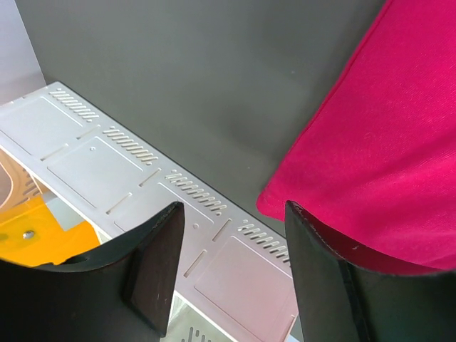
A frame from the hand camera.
Input: Where does the white slotted organiser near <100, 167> sit, left or right, with respect to the gripper?
A: right B: left
Output: B
Input: The red fabric near <369, 167>, left of the hand or right of it?
A: right B: left
Output: A
Input: Tell me how much farther the gripper must advance to line up with the white slotted organiser.
A: 6.0 in B: 1.6 in C: 11.8 in D: 3.1 in
Output: D
Input: Along the line the hand is pointing, how far ahead of the fingertips does the red fabric near <369, 167> lie, in inches?
Output: 0.6 in
